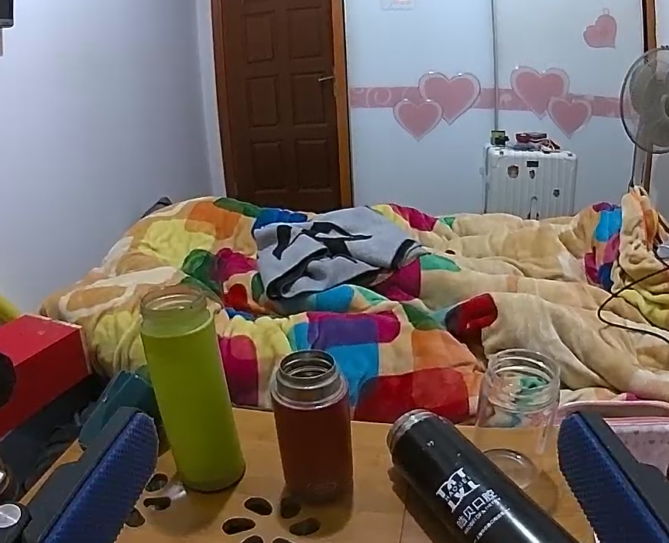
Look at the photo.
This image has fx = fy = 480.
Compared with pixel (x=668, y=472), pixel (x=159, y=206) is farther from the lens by 1.57 m.
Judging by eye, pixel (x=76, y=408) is 0.73 m from the camera.
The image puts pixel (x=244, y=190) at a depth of 3.16 m.
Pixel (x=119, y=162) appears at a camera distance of 2.10 m.
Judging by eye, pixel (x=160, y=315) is 0.35 m from the camera.
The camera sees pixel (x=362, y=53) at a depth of 2.16 m.
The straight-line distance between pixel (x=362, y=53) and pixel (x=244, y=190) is 1.35 m.
